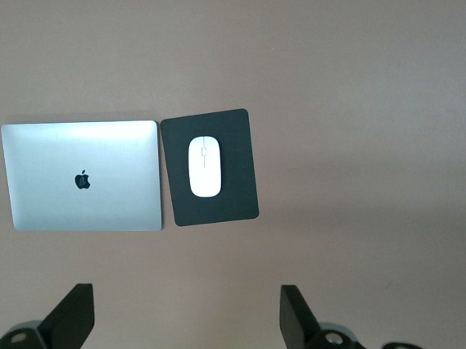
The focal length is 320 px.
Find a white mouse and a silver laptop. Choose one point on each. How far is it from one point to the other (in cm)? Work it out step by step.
White mouse: pixel (205, 149), depth ≈ 57.6 cm
Silver laptop: pixel (81, 177), depth ≈ 61.1 cm
Difference in the image plane ≈ 24.4 cm
Depth difference = 61.1 - 57.6 = 3.5 cm
Straight-line distance = √(difference in the image plane² + depth difference²) = √(24.4² + 3.5²) = 24.6 cm
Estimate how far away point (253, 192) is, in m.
0.606
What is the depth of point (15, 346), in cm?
9.9
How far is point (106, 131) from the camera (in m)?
0.593
